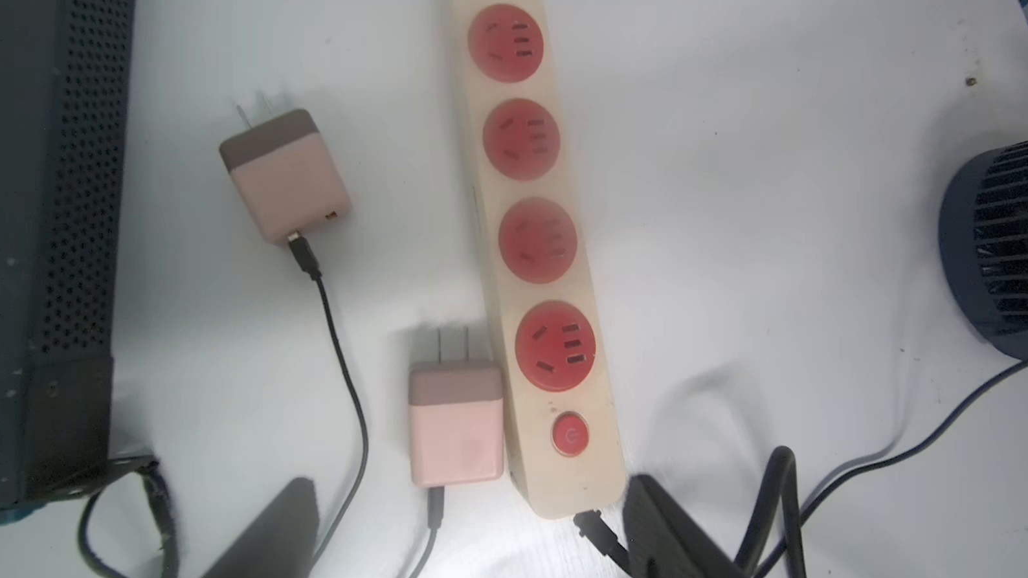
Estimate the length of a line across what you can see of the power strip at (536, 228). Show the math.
True size: about 4.5 cm
Edge pixels: (480, 238), (576, 222)
Size in pixels = sqrt((576 - 480)^2 + (238 - 222)^2) = 97 px
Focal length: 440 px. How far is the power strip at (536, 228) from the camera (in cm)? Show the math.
Depth = focal length * true size / size in pixels = 440 * 4.5 / 97 = 20.4 cm
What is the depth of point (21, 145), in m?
0.16
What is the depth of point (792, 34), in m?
0.27
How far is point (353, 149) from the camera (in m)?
0.22
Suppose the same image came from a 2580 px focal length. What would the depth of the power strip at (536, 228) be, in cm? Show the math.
Depth = focal length * true size / size in pixels = 2580 * 4.5 / 97 = 119.7 cm
